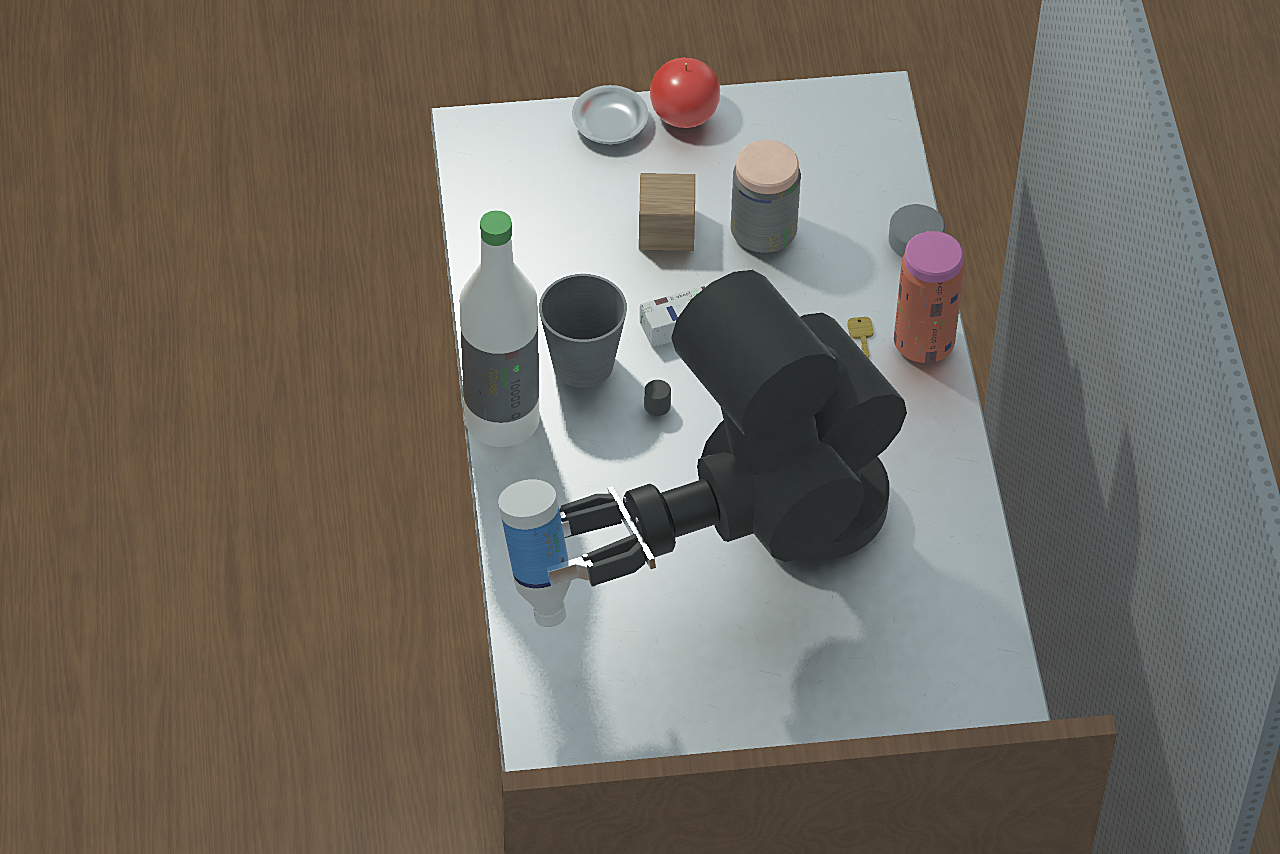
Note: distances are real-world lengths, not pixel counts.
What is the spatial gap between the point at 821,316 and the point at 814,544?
0.723 ft

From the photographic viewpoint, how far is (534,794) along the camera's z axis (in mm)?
3139

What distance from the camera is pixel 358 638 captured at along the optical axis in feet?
15.02

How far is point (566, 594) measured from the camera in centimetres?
350.6

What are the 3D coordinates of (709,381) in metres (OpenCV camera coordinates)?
(0.064, -0.042, 3.292)

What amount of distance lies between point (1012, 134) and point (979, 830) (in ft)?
6.59

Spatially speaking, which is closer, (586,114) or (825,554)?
(825,554)

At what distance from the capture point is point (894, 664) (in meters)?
3.46

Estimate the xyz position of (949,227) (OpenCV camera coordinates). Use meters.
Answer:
(0.430, -0.277, 5.008)

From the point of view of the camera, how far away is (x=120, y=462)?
15.565ft

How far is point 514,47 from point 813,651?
193.1 cm

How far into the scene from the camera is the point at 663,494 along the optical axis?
132.52 inches

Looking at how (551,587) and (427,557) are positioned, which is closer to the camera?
(551,587)

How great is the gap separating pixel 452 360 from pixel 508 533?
1.56 meters

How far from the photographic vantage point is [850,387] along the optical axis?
3.38 meters

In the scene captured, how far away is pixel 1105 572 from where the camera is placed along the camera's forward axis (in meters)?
3.81

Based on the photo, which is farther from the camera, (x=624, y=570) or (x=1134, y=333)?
(x=1134, y=333)
